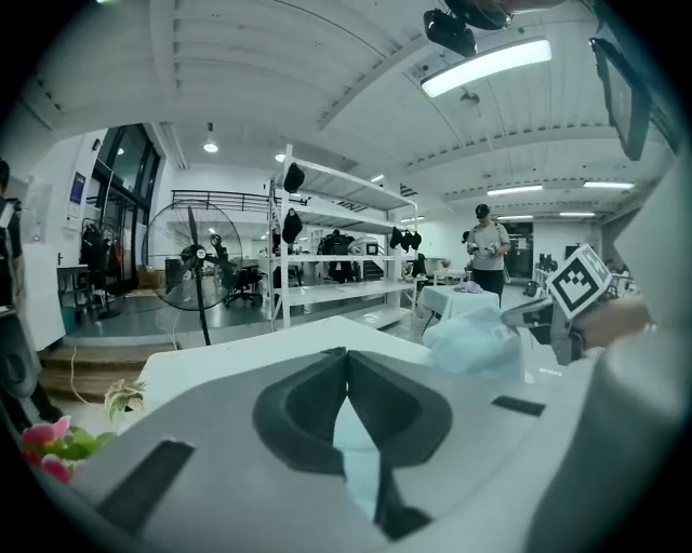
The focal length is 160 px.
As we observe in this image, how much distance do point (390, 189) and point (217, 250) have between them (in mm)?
2811

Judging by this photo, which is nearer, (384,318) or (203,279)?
(203,279)

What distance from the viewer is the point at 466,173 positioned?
8.861 ft

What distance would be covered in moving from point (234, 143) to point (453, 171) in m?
6.444

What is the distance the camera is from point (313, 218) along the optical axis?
1734 millimetres

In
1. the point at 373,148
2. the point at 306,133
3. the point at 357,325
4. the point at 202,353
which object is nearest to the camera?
the point at 202,353

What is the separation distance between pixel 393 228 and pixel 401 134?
1517 millimetres

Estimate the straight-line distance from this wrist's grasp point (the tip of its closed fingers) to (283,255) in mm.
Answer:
1222

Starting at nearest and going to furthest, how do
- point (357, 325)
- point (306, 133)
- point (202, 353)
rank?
point (202, 353)
point (357, 325)
point (306, 133)

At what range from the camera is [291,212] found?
3.922 feet

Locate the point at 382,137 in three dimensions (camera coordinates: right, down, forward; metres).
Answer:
(0.575, -2.089, 2.073)

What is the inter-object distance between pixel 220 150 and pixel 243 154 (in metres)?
0.893

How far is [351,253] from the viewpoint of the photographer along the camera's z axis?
2065 millimetres

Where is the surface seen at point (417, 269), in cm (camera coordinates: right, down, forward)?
(109.6, -4.4, 234.0)

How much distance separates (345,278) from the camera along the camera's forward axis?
10.056ft

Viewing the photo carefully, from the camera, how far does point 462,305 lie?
1309mm

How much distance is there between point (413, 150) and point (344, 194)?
164.2 centimetres

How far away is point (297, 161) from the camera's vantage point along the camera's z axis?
3.973ft

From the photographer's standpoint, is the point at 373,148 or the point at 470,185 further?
the point at 470,185

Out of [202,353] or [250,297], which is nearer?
[202,353]

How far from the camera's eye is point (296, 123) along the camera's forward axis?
161.7 cm

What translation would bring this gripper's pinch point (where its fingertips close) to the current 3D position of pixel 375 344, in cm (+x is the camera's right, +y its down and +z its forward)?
(8.5, 16.4, 35.5)

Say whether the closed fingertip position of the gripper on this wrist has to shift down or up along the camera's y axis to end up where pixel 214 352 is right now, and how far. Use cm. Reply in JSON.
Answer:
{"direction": "down", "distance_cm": 17.5}

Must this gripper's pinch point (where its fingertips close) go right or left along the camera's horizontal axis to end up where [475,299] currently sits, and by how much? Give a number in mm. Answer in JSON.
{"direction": "right", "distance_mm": 1226}

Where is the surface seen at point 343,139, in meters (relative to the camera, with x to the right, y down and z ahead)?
(-0.026, -1.985, 2.048)

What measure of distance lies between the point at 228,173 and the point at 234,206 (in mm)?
1400

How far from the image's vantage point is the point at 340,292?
1.696 metres
